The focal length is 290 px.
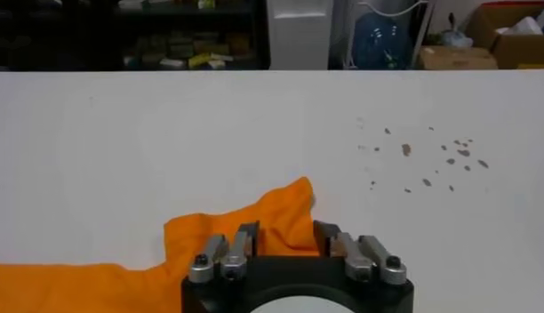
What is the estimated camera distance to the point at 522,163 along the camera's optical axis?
278mm

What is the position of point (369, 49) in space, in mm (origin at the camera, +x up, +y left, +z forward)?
(515, -468, 1414)

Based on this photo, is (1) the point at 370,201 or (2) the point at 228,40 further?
(2) the point at 228,40

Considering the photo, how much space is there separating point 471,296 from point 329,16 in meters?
1.356

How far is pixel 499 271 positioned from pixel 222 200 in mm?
226

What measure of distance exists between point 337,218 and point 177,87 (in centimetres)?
27.8

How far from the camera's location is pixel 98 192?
0.286 m

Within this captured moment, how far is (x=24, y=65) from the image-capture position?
95.9 cm

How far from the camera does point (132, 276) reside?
8.73 inches

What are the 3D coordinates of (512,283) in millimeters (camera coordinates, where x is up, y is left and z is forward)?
(-91, -174, 207)

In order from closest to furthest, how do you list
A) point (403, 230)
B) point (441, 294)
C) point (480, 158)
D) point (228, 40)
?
point (441, 294) → point (403, 230) → point (480, 158) → point (228, 40)

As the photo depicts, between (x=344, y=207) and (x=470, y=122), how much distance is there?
186mm

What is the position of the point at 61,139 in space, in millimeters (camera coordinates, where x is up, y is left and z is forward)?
(20, 248, 343)

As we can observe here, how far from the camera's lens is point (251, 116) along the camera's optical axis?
13.70 inches

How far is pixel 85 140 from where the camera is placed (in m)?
0.339

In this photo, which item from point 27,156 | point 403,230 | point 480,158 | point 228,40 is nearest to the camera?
point 403,230

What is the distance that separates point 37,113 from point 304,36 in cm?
122.8

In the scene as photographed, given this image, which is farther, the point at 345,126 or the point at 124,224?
the point at 345,126

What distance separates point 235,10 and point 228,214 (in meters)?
1.401

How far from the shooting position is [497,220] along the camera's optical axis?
0.789 feet

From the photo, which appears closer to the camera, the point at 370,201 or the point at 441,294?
the point at 441,294

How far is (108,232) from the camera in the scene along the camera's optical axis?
255 mm

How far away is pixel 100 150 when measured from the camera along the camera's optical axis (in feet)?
1.065
